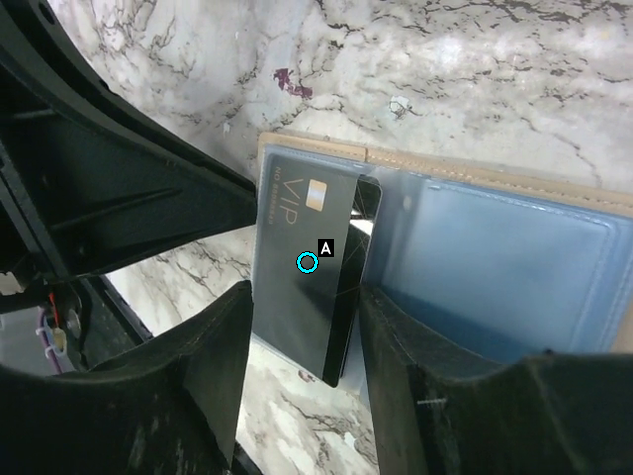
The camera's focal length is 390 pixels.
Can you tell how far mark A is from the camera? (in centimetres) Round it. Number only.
16
